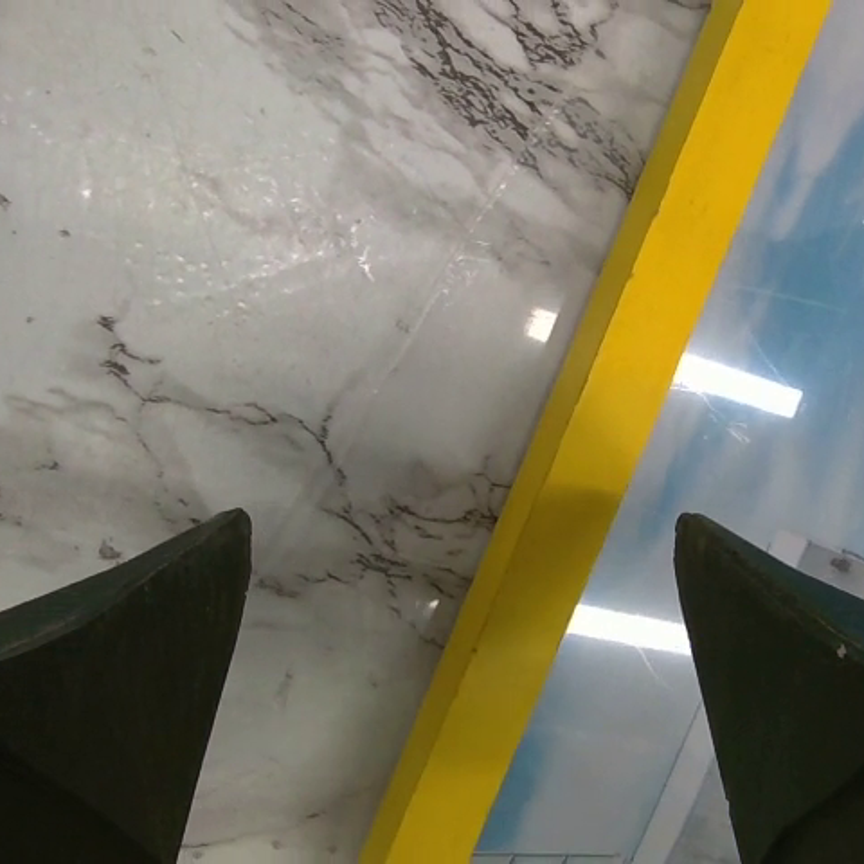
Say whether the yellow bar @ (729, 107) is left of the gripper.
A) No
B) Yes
A) No
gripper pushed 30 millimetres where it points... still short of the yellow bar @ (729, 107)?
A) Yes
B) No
A) Yes
